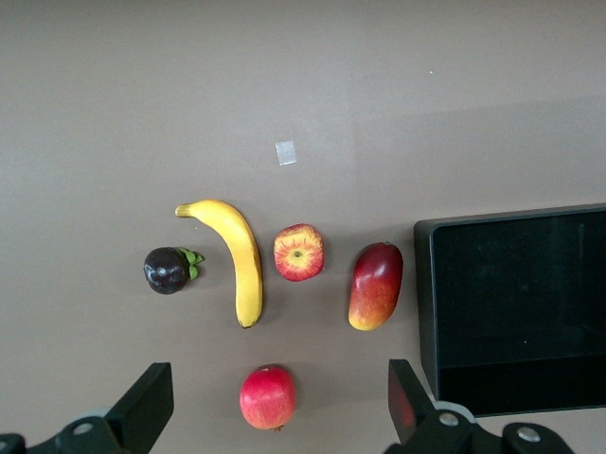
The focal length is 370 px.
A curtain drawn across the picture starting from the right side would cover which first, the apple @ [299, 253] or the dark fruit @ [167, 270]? the apple
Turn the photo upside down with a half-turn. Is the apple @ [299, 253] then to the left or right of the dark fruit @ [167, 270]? left
